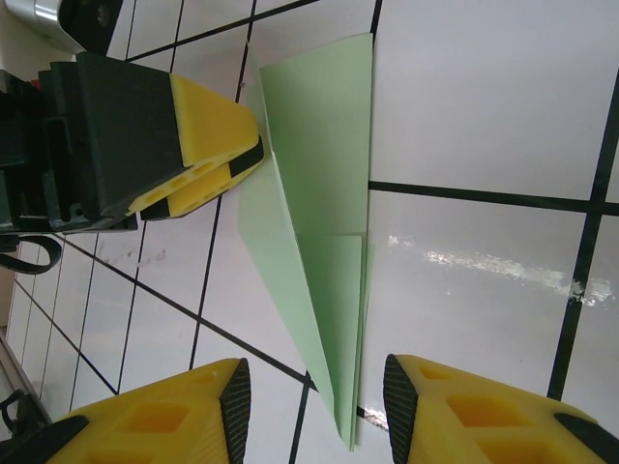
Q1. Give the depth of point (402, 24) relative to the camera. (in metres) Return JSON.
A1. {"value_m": 0.171}

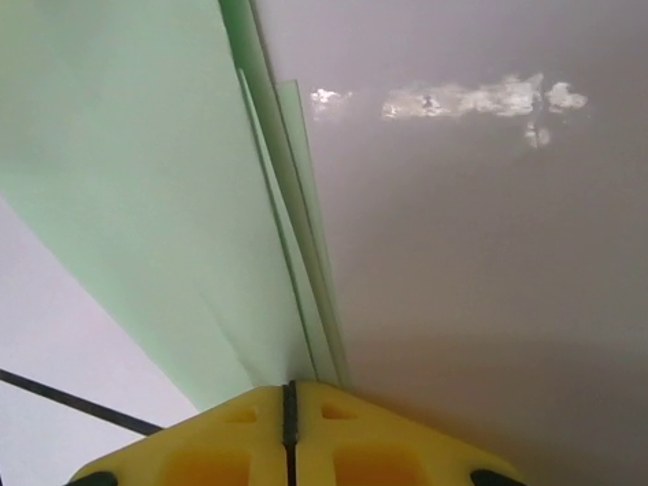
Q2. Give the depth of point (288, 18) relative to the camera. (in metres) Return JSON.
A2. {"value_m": 0.077}

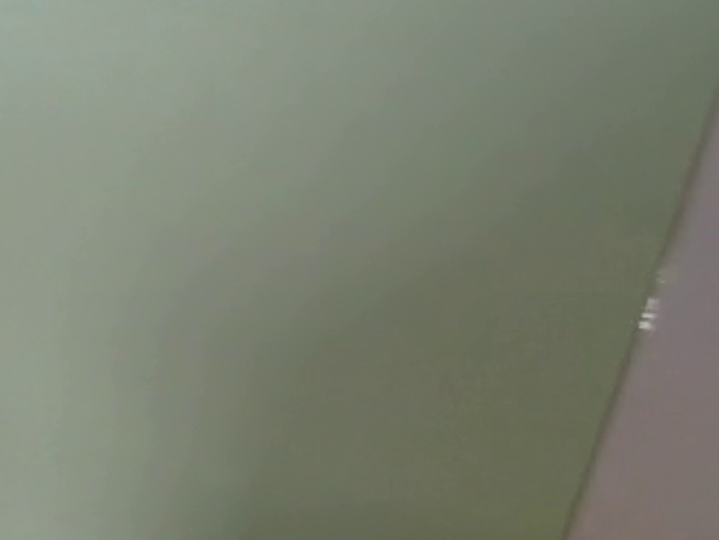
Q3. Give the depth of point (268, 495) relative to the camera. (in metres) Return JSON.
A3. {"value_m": 0.097}

